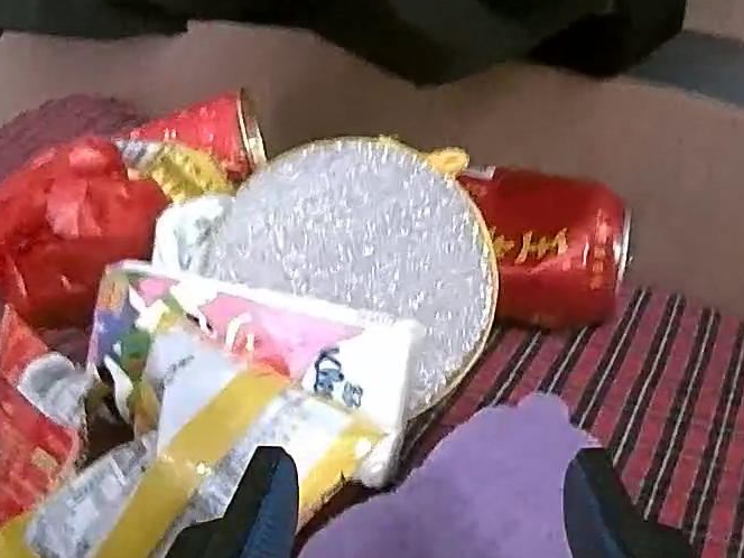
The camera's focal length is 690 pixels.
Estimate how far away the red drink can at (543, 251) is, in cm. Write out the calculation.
True size ≈ 6.3 cm
Endpoints: (543, 174), (543, 326)
Apparent size = 326 − 174 = 152 px
Depth = focal length × true size / apparent size = 690 × 6.3 / 152 = 28.6 cm
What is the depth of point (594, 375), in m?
0.26
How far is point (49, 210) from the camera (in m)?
0.25
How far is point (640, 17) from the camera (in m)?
0.24
